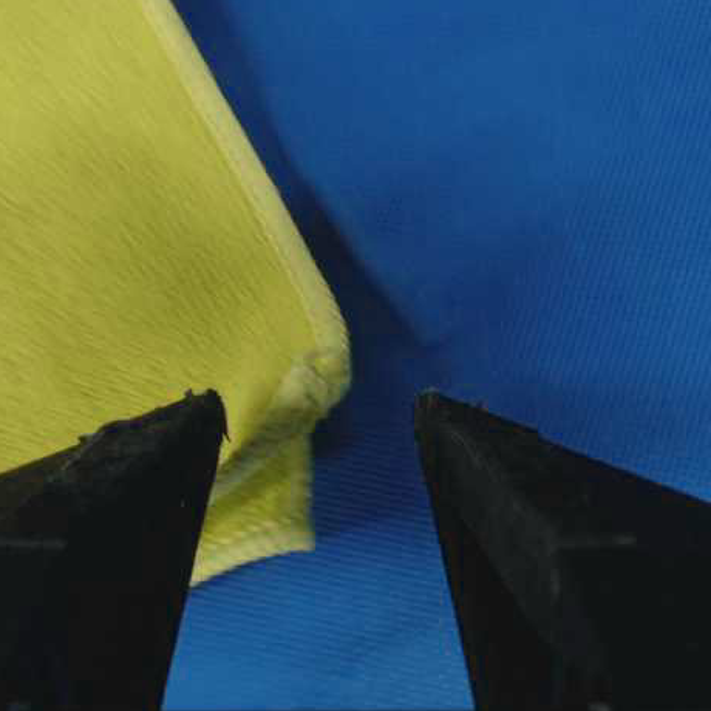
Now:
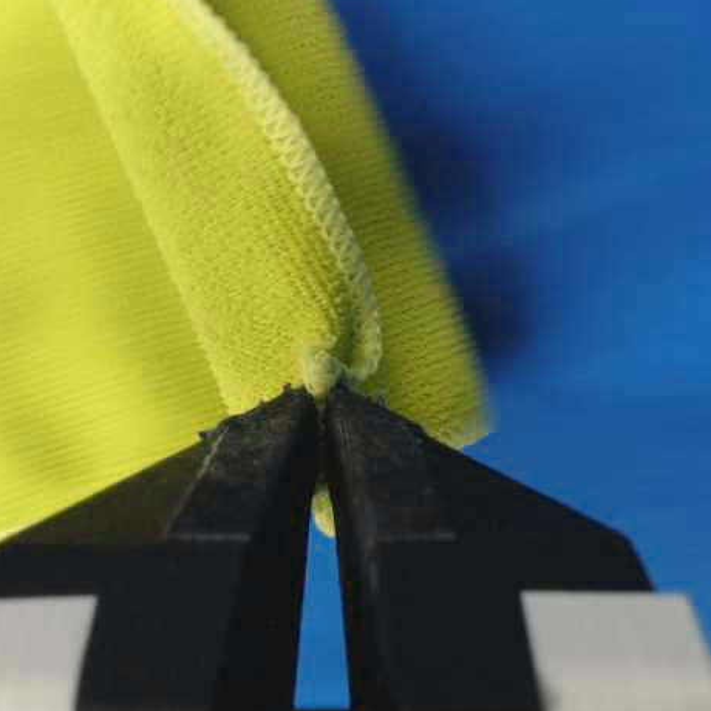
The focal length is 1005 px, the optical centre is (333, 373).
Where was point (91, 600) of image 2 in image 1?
on the gripper
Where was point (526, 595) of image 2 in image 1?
on the gripper
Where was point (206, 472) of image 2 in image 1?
on the gripper
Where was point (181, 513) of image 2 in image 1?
on the gripper
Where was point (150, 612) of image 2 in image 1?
on the gripper
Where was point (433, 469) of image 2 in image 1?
on the gripper
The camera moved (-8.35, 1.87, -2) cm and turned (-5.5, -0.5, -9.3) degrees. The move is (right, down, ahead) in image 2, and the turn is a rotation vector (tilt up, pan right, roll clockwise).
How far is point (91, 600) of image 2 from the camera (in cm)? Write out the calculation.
In image 1: it moves with the camera, so can't triangulate
Depth by eye ≈ 7.3 cm
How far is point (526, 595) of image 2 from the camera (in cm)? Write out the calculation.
In image 1: it moves with the camera, so can't triangulate
Depth by eye ≈ 7.5 cm
